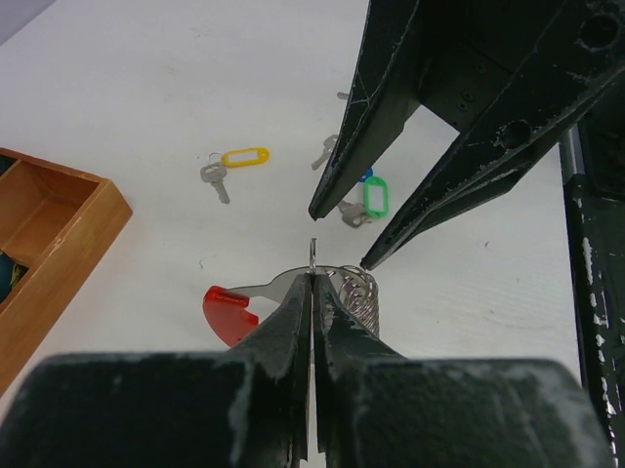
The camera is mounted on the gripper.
Query: Would a small move of the gripper to the camera's left take it farther from the yellow tag @ (x=250, y=156)?
Result: No
Query: Suppose a tracker confused the two and placed the yellow tag @ (x=250, y=156) at the green tag @ (x=376, y=190)'s location. In the image, is its error toward the left or right?
Result: Right
